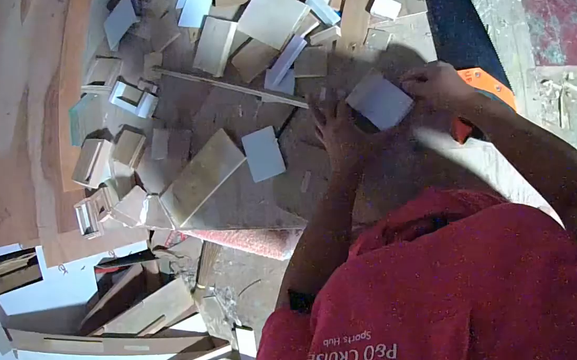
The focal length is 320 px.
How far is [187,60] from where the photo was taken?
2.141ft

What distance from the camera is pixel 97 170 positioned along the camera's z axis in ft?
2.283

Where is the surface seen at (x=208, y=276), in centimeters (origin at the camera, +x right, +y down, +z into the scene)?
(-42.4, 48.7, 158.2)

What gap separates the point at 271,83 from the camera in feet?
1.891

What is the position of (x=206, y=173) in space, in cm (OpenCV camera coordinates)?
(-17.1, -1.4, 65.1)

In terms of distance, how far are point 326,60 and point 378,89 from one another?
0.106 m

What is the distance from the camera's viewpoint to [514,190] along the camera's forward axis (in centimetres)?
45.7

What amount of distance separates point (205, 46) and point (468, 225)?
0.568m

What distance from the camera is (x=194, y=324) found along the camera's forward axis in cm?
156.3

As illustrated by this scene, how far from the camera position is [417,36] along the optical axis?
1.611 feet

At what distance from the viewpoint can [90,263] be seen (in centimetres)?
129.8

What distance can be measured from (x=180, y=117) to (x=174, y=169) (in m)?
0.114

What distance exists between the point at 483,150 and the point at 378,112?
0.638 feet

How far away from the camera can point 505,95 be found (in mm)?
428

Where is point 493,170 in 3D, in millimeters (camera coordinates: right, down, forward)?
(345, -16, 469)

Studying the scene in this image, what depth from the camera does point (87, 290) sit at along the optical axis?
52.72 inches
